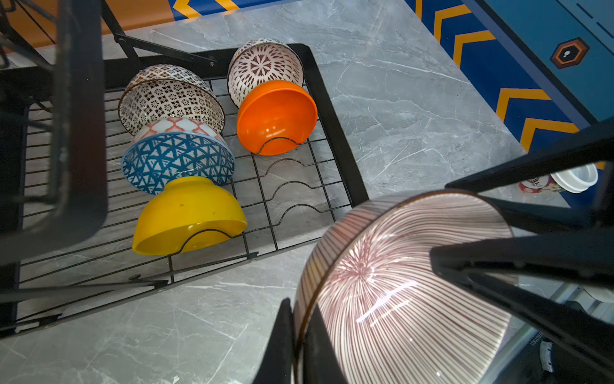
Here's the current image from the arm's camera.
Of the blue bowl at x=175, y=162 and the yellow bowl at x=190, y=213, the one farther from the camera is the blue bowl.
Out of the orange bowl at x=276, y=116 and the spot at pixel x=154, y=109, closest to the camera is the spot at pixel x=154, y=109.
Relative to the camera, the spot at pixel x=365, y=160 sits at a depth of 37.8 centimeters.
